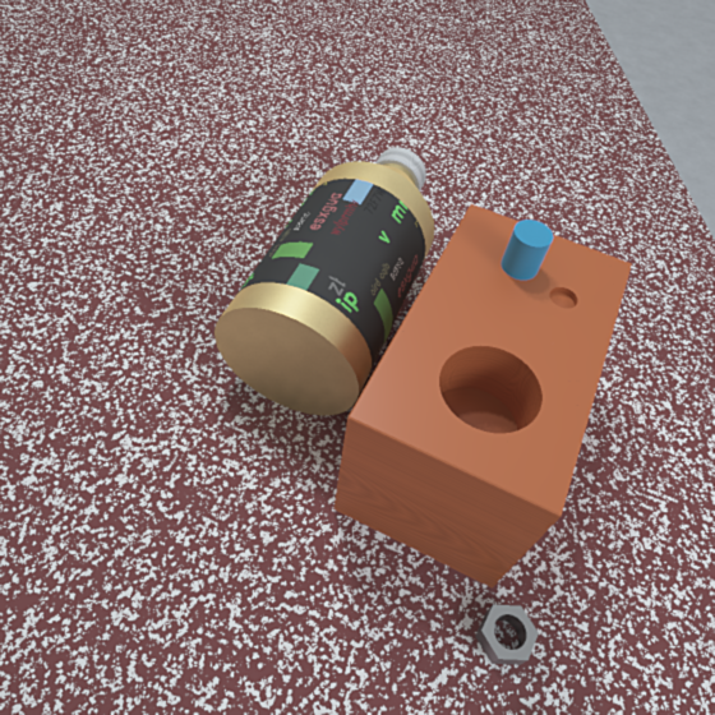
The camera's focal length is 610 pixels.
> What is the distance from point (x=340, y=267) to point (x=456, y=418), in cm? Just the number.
8.8
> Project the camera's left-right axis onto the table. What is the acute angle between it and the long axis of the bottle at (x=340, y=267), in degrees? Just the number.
68
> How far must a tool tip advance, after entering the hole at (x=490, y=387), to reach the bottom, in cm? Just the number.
2.8
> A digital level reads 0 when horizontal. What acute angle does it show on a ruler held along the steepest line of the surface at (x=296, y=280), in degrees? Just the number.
7
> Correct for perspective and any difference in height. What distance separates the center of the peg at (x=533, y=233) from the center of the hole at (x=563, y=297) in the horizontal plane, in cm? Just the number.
2.2
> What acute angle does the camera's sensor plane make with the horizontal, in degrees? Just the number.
36
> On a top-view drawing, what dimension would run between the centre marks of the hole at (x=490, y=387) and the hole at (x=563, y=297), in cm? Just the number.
5.7
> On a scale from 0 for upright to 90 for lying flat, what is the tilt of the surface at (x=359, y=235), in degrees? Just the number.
75
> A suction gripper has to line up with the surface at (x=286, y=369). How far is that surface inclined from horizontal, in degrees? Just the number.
90
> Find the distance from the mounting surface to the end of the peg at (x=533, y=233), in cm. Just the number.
1.8
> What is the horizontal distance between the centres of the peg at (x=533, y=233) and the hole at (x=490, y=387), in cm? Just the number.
6.4
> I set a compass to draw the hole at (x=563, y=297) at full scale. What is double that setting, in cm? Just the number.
1.1
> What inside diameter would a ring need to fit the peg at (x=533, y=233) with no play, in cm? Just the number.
1.5
